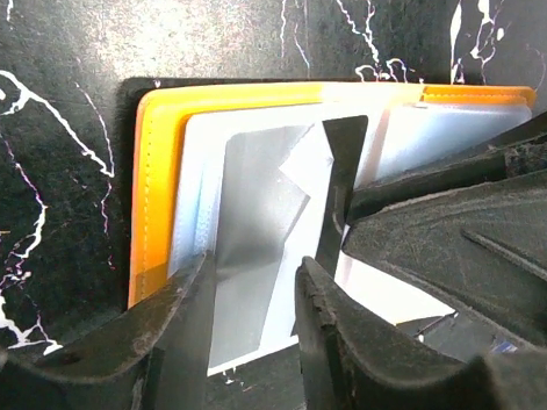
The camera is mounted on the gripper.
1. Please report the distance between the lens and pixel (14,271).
about 12.6 cm
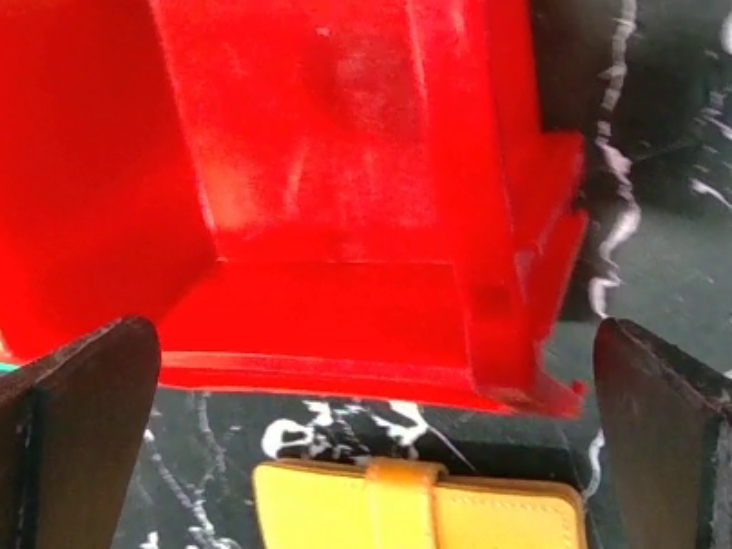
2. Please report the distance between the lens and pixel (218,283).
about 22.4 cm
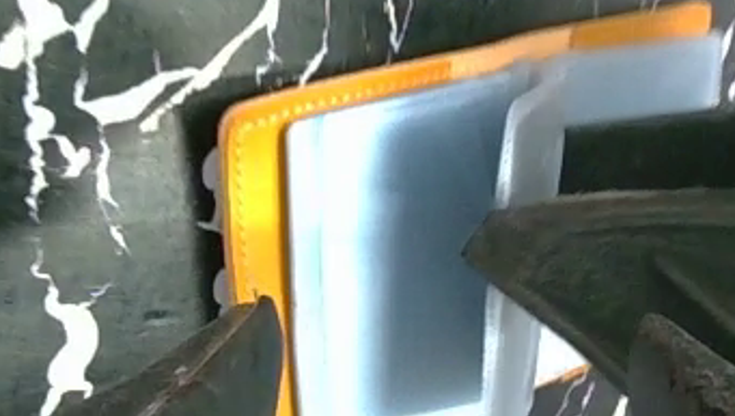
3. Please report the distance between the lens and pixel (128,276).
about 18.5 cm
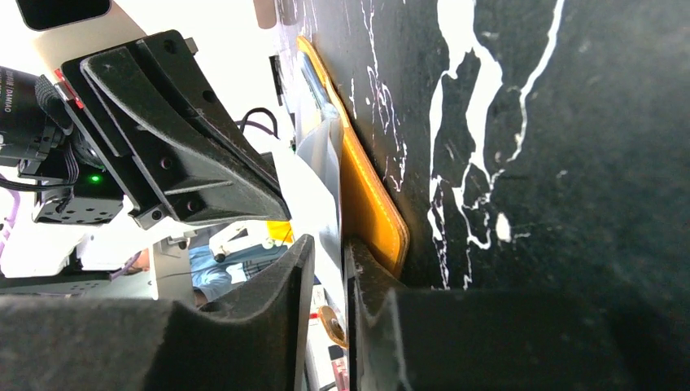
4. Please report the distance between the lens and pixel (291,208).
about 16.3 cm
